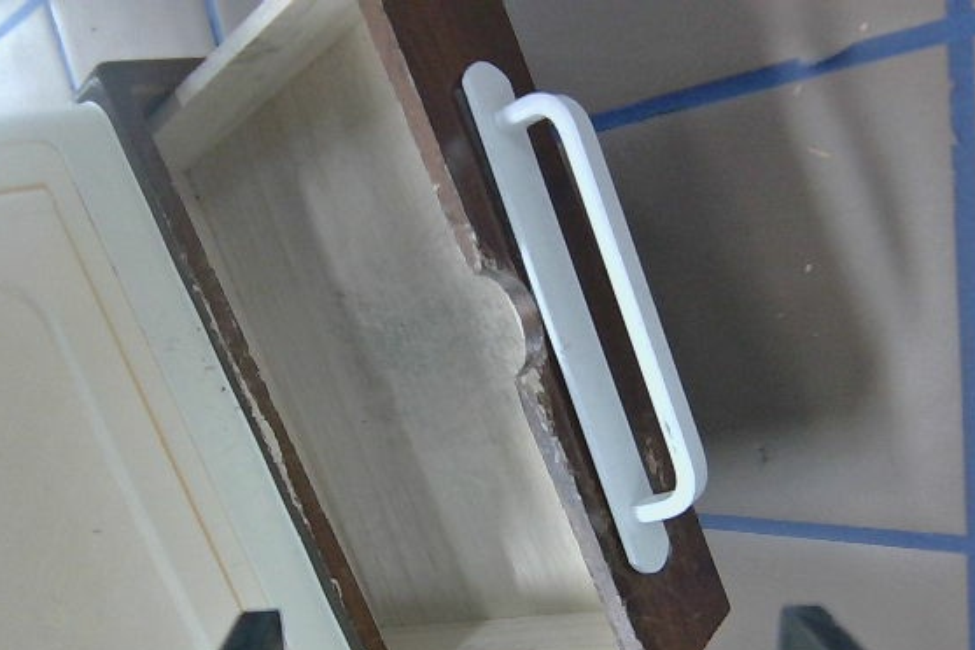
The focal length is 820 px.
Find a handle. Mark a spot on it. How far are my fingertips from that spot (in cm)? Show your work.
Where the fingertips would meet: at (530, 616), depth ≈ 15.9 cm
Handle: at (501, 118), depth ≈ 29.5 cm
Forward = object depth - fingertip depth = 29.5 - 15.9 = 13.6 cm
Right of the fingertips ≈ -0.1 cm
Down from the fingertips ≈ -14.7 cm
Distance = sqrt(forward^2 + right^2 + down^2) = sqrt(13.6^2 + (-0.1)^2 + (-14.7)^2) = 20.0 cm
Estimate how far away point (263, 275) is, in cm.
45.0
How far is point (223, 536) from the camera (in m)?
0.354
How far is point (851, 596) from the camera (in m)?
0.446
